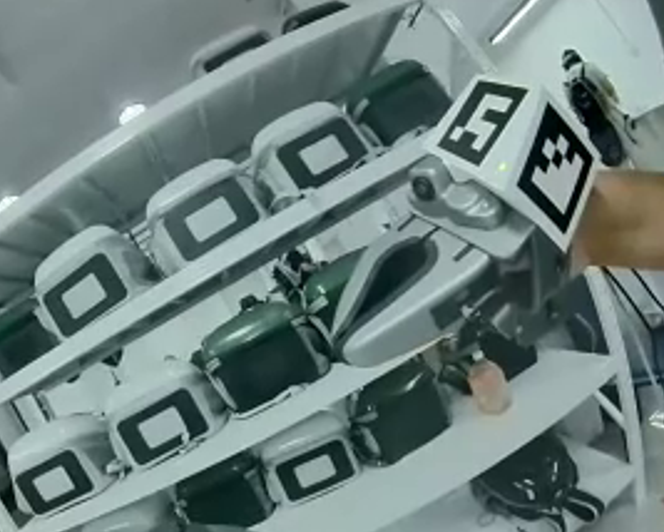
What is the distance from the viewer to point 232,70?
0.964 meters

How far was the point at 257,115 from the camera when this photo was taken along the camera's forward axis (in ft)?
4.345

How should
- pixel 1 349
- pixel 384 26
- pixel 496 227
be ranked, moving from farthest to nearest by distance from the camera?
pixel 384 26 → pixel 1 349 → pixel 496 227

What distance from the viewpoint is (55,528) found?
0.681 meters

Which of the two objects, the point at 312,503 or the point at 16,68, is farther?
the point at 16,68

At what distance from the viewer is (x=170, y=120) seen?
0.953m

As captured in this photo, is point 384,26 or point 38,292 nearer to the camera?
point 38,292

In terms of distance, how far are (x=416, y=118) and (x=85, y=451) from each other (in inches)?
53.25

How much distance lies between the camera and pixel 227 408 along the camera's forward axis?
991 millimetres

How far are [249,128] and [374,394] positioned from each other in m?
1.024

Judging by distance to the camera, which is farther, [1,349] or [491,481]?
[491,481]

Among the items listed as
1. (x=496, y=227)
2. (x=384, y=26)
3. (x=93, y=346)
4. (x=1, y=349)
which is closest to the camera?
(x=496, y=227)

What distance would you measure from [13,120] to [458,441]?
2514 millimetres

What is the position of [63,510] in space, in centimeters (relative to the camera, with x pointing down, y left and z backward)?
(68.3, 70.5, -71.1)

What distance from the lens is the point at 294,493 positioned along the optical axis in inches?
42.32

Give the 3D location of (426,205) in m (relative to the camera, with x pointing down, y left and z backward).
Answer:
(-0.041, -0.064, -0.271)

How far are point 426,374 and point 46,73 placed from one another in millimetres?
2164

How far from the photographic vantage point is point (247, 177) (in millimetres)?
1015

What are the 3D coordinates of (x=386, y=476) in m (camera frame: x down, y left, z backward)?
(0.628, -0.205, -1.097)

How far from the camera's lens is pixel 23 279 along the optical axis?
3.839 ft

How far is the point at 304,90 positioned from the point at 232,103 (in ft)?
1.092

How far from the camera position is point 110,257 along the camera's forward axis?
0.845 m

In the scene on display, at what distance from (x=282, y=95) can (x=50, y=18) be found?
3.792ft
